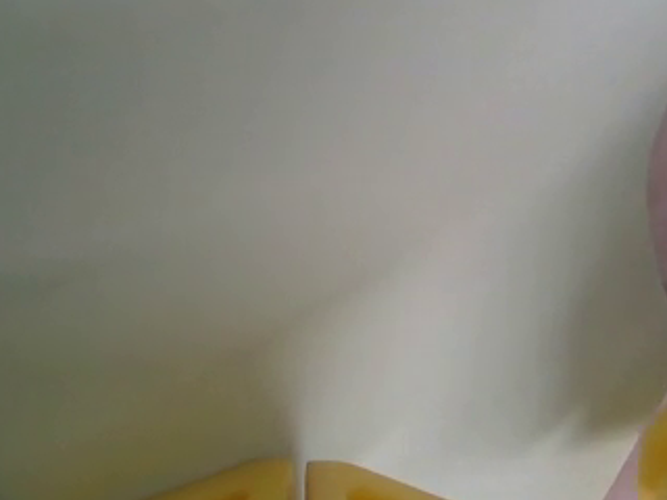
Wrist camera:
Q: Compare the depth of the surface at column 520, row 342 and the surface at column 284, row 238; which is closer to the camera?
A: surface at column 284, row 238
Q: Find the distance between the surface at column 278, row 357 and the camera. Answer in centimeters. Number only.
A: 8.8
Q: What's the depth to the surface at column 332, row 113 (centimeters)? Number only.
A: 8.2
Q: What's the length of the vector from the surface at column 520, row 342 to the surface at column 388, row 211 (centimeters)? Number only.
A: 4.1
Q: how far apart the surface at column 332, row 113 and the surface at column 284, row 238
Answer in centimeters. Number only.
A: 1.3
